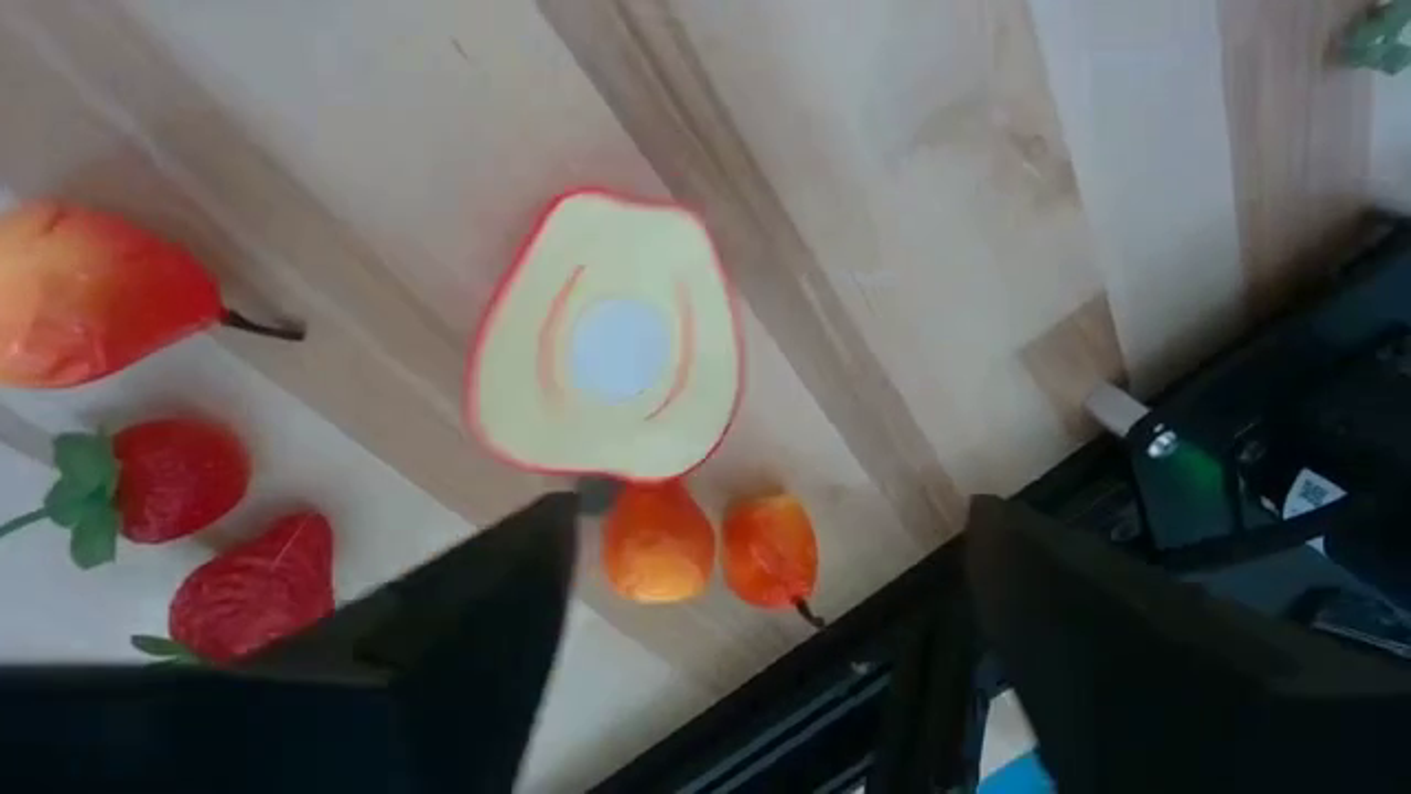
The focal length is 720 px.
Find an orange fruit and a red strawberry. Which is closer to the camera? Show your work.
Orange fruit: pixel (658, 537), depth ≈ 17.4 cm
Red strawberry: pixel (155, 481), depth ≈ 13.6 cm
Compare the depths: 13.6 < 17.4
Answer: red strawberry
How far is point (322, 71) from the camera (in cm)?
12.3
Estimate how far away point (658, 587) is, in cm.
17.4
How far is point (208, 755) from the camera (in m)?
0.038
